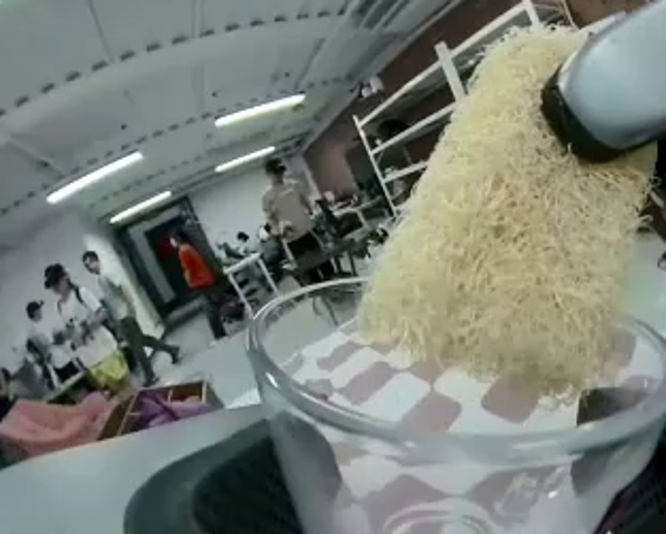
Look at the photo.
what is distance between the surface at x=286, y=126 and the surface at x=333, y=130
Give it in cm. 106.0 cm.
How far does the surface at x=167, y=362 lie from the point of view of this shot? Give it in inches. 190.6 in.
